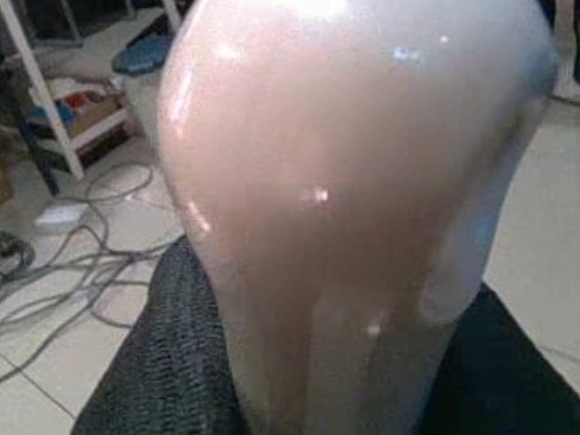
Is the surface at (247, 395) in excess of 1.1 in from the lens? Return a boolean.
true

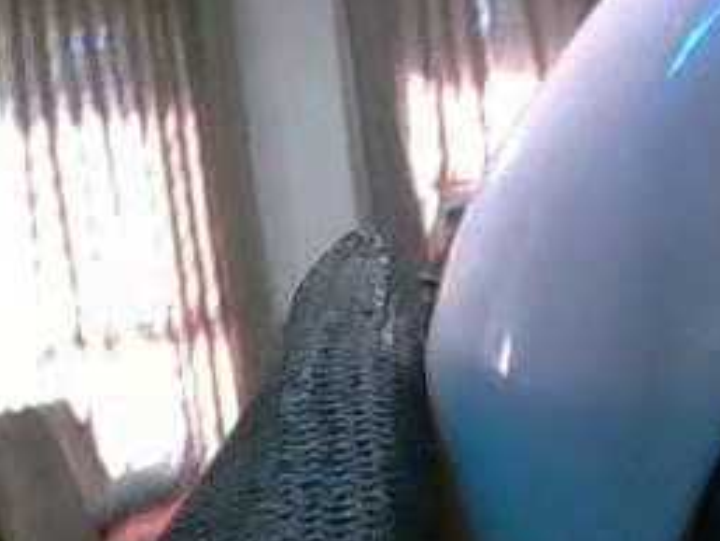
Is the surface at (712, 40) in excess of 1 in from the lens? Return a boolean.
true

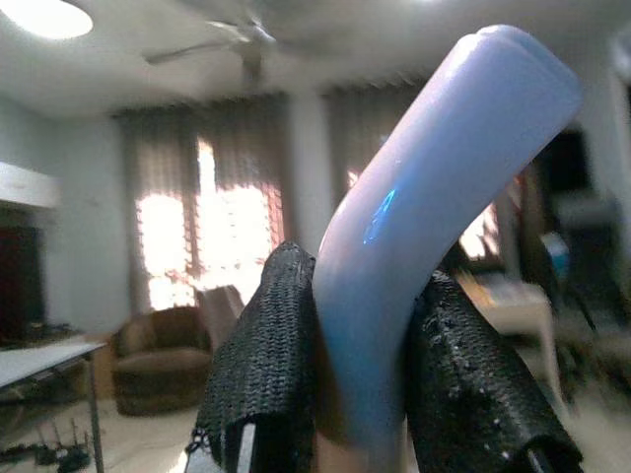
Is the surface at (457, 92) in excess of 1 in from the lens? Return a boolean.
true

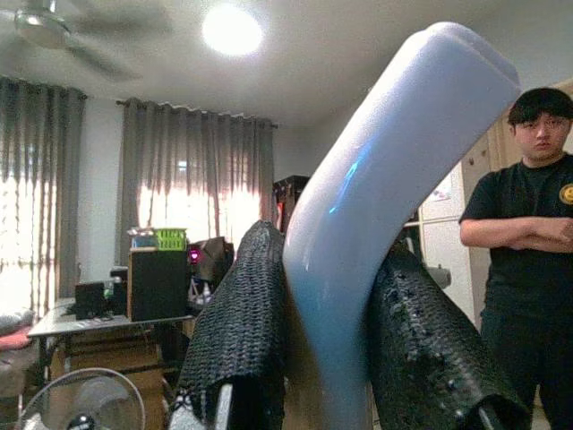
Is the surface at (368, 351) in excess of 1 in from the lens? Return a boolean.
true

